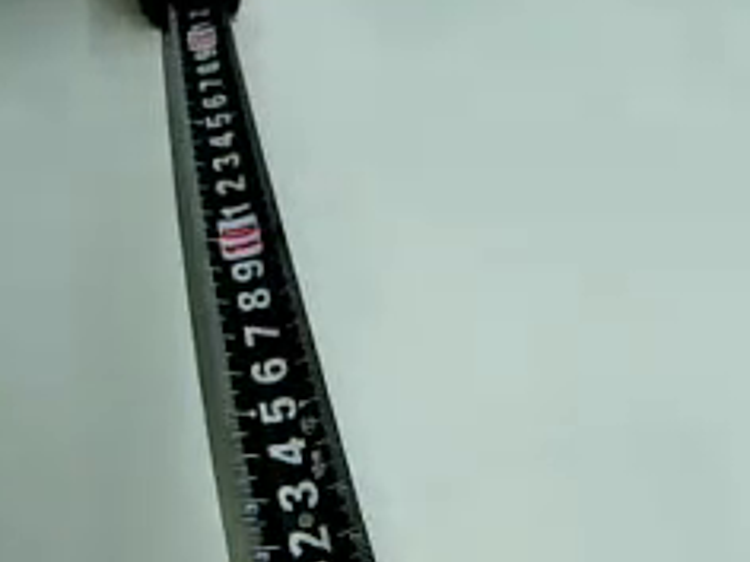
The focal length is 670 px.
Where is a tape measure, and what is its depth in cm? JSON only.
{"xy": [300, 547], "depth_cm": 12.5}
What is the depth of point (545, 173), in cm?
21.3
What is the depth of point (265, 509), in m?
0.130
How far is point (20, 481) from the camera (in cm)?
14.3
